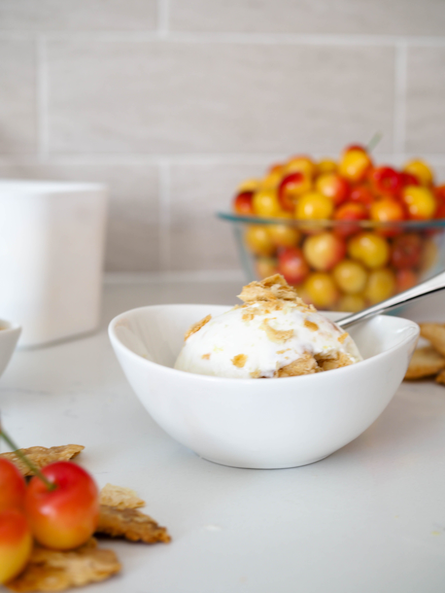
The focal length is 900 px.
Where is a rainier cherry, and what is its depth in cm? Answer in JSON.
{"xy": [62, 506], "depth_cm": 27.8}
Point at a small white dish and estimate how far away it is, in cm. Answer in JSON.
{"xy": [258, 402], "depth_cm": 31.5}
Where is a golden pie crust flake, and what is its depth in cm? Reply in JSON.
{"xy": [130, 525], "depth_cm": 30.2}
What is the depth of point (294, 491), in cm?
33.2
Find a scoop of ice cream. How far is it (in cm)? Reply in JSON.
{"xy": [267, 337], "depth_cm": 34.9}
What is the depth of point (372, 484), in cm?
34.1
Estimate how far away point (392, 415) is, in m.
0.408
